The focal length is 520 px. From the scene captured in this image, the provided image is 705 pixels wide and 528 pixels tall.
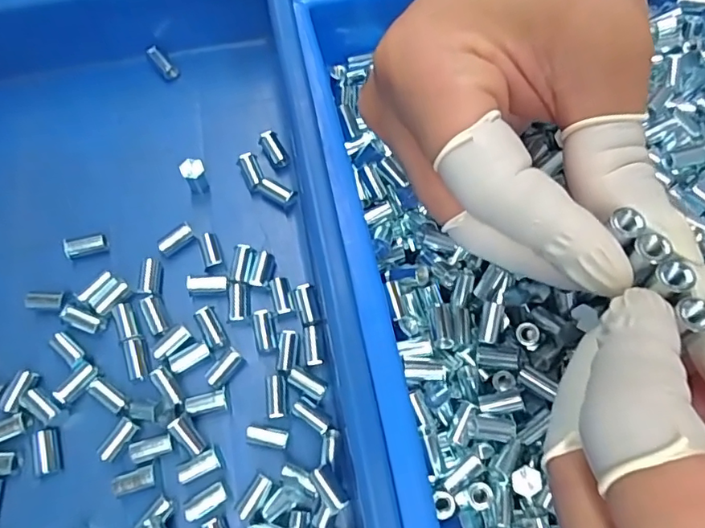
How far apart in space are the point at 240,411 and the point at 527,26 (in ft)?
0.583

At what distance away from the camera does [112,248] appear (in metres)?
0.242

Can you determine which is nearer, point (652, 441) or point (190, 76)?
point (652, 441)

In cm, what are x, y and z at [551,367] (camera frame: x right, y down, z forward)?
(7.9, 4.1, 20.8)

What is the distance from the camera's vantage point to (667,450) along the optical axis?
0.091m

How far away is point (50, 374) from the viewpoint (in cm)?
22.1

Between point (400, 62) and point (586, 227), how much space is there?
0.215 ft

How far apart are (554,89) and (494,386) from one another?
0.117 metres

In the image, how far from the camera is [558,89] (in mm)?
146

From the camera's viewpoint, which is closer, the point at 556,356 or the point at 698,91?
the point at 556,356

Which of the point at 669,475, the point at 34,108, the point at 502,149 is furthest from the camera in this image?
the point at 34,108

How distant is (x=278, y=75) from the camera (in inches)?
11.20

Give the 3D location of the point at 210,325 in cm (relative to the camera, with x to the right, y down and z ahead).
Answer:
(-6.0, 2.6, 22.5)

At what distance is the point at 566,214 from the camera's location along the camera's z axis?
0.431ft

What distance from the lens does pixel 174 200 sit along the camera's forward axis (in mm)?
254

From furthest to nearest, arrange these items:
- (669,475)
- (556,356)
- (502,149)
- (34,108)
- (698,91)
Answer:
(34,108)
(698,91)
(556,356)
(502,149)
(669,475)

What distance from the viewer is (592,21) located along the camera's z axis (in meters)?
0.139

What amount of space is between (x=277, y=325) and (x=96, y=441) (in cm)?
8.4

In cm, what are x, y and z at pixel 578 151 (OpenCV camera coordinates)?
(6.4, -3.2, 14.6)

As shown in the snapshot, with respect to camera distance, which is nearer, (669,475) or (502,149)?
(669,475)

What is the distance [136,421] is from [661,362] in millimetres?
187

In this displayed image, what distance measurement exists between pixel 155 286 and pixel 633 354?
190mm

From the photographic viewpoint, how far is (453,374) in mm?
216
